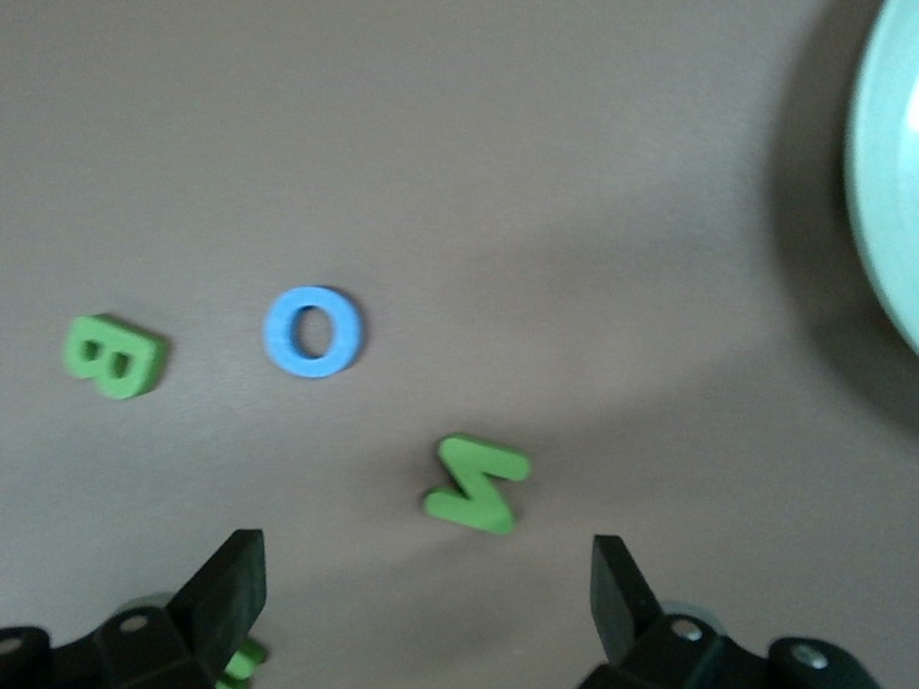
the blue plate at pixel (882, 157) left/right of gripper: right
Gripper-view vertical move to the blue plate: up
